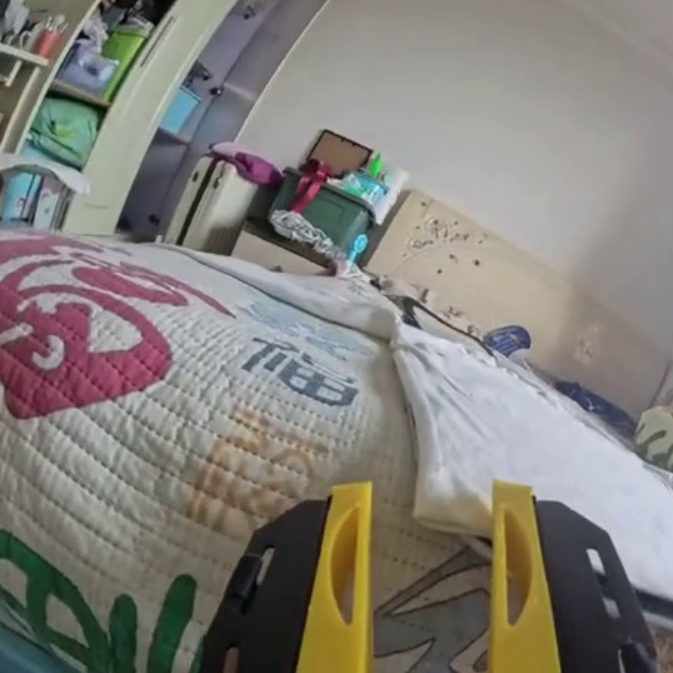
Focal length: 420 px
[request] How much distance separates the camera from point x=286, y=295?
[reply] 0.59 m
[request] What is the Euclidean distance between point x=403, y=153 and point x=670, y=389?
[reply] 2.32 m
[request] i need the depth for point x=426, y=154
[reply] 2.64 m
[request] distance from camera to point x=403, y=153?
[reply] 2.67 m
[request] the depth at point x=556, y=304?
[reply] 2.49 m
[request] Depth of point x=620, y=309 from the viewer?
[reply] 2.43 m
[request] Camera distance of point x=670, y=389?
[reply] 2.13 m
